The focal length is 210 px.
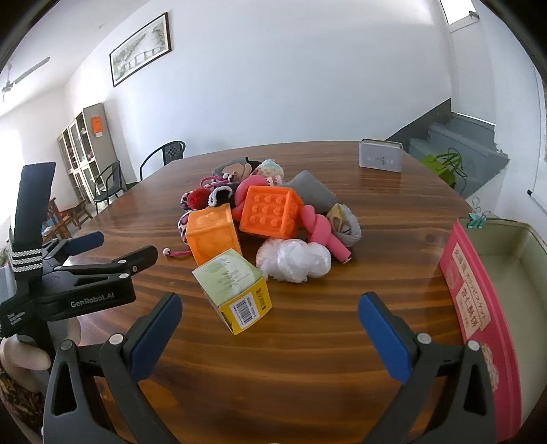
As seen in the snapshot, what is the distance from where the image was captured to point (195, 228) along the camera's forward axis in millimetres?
221

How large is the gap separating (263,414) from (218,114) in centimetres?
222.5

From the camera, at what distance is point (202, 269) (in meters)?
0.173

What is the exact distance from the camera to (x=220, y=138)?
1.986 meters

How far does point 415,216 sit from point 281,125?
179.2 centimetres

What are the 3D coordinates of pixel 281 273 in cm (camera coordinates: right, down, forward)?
(1.2, 3.7, 19.2)

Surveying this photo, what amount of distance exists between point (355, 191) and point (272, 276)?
9.48 inches

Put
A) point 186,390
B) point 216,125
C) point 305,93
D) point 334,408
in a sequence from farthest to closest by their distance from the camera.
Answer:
point 216,125 > point 305,93 > point 186,390 > point 334,408

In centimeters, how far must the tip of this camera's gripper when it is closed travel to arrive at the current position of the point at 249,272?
3.8

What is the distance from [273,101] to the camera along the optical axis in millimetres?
1633

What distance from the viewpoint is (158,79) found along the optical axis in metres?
1.662

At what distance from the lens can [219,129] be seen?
6.305 feet

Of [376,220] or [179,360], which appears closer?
[179,360]

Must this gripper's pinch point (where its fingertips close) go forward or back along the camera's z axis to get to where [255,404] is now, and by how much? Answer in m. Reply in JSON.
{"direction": "back", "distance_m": 0.019}

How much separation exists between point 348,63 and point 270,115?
87.5 cm

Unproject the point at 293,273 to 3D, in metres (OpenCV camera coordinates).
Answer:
(0.022, 0.036, 0.187)

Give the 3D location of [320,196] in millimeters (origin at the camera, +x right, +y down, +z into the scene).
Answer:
(72, -52, 284)

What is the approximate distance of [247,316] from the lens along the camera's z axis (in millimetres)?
160

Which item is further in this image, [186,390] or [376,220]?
[376,220]

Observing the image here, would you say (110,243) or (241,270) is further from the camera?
(110,243)

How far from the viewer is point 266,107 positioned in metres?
1.682

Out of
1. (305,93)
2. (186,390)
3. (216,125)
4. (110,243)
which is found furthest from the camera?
(216,125)

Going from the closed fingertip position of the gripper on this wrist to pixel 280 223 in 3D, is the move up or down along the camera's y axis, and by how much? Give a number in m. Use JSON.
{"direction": "up", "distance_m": 0.047}

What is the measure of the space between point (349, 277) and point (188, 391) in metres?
0.180

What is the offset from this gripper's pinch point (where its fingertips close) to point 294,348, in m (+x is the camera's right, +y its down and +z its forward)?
(0.019, 0.053, 0.016)

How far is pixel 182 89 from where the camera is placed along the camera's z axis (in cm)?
171.4

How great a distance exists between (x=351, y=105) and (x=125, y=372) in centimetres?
198.0
